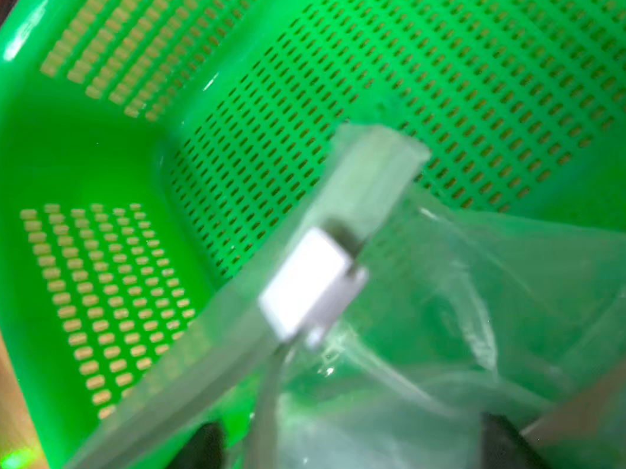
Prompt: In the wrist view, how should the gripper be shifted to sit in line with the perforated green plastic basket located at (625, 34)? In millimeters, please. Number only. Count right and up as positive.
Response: (+130, +76)

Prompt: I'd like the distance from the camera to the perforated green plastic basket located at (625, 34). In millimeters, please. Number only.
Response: 185

